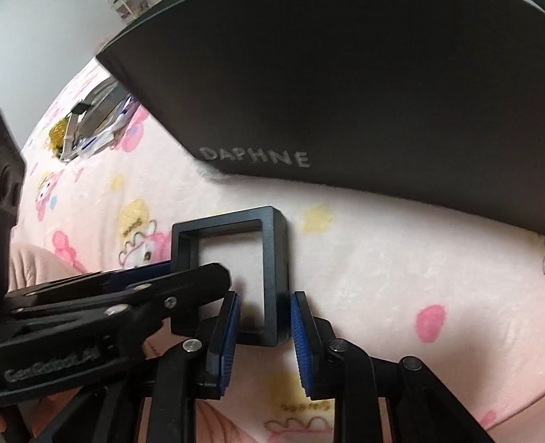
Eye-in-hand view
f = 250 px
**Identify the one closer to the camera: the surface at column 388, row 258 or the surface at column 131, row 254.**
surface at column 388, row 258

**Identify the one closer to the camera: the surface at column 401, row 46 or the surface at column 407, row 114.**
surface at column 401, row 46

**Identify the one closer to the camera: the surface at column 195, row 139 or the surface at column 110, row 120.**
surface at column 195, row 139

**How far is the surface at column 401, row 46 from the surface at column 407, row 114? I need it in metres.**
0.028

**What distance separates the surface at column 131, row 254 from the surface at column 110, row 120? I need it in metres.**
0.174

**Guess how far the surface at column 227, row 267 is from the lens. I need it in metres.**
0.140

